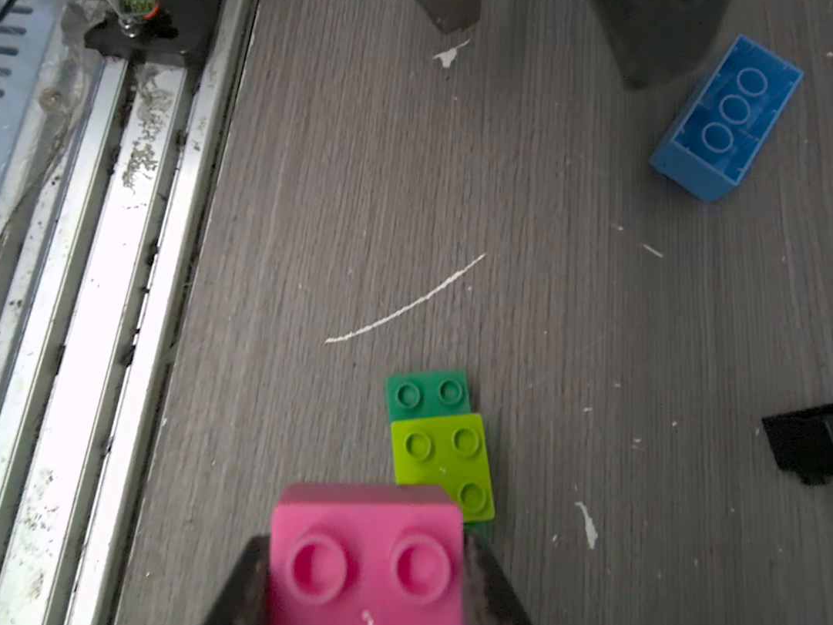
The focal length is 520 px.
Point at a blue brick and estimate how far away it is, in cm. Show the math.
Position in the image: (712, 142)
Edge pixels: (684, 187), (772, 54)
Span in the image = √((772 − 684)² + (187 − 54)²) = 159 px
Physical span ≈ 6.8 cm
Distance from the camera = focal length × physical span / span in the image = 520 × 6.8 / 159 = 22.2 cm
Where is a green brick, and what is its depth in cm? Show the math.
Position in the image: (439, 451)
Edge pixels: (396, 476), (488, 465)
Span in the image = √((488 − 396)² + (476 − 465)²) = 93 px
Physical span ≈ 3.1 cm
Distance from the camera = focal length × physical span / span in the image = 520 × 3.1 / 93 = 17.3 cm
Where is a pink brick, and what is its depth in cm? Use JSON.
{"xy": [367, 544], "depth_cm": 8.5}
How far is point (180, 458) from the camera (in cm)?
21.4
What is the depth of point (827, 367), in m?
0.217
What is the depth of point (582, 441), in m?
0.212
